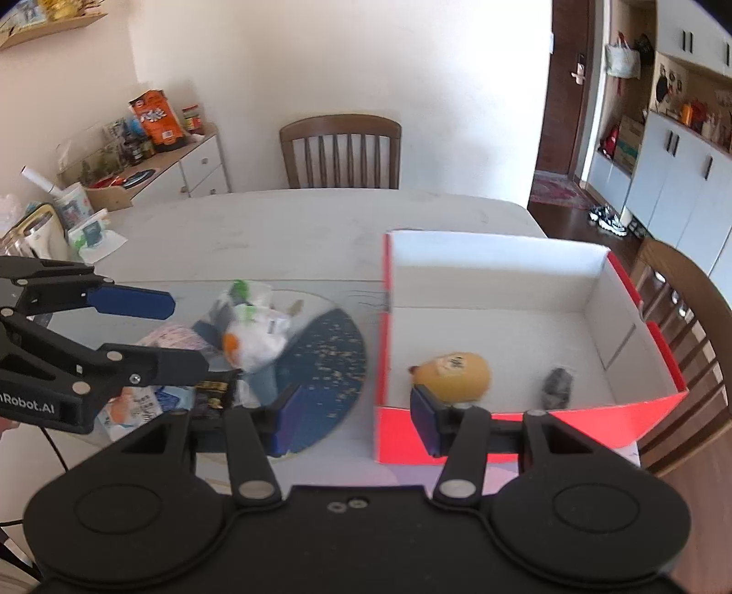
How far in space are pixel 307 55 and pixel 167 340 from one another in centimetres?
114.2

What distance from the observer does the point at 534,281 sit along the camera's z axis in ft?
1.240

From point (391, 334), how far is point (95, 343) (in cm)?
44.2

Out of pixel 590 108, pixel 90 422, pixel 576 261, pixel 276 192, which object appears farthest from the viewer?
pixel 590 108

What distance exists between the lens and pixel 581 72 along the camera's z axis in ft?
6.128

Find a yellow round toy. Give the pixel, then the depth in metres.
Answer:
(458, 375), 0.296 metres

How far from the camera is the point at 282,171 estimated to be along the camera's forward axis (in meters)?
1.309

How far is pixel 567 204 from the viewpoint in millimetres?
2240

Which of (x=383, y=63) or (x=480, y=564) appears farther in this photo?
(x=383, y=63)

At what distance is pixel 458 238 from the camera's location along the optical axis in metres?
0.352

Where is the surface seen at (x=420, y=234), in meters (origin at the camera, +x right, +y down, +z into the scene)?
(0.065, -0.083, 0.352)

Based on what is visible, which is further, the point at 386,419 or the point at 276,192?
the point at 276,192

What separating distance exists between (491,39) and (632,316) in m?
1.132

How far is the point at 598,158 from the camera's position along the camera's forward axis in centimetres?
215.4

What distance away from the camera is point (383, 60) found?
0.965 meters

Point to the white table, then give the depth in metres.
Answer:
(275, 229), 0.586 metres

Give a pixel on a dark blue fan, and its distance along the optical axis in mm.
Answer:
[332, 366], 371 mm

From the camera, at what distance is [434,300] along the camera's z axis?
0.414 metres

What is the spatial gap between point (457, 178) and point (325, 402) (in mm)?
1202

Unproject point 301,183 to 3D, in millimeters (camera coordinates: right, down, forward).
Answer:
(-234, -525, 1301)
